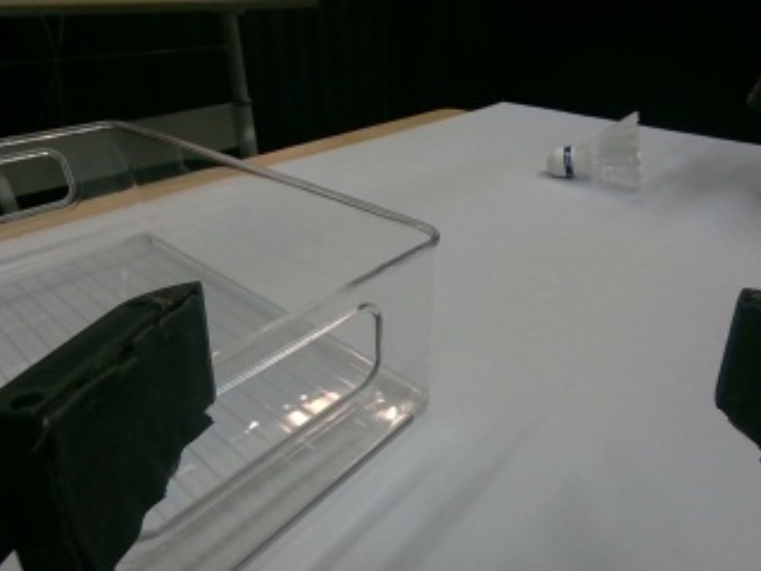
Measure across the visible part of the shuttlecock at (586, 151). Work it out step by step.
True size: about 6.9 cm
Opposite edges: (555, 151), (638, 151)
Size in pixels = 638 - 555 = 83 px
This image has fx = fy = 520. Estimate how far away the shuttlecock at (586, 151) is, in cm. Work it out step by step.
Depth = focal length * true size / size in pixels = 520 * 6.9 / 83 = 43.2 cm
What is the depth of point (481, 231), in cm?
36.4
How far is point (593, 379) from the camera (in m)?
0.233
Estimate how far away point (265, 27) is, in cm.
149.8
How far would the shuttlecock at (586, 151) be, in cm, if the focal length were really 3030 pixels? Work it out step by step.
Depth = focal length * true size / size in pixels = 3030 * 6.9 / 83 = 251.9 cm
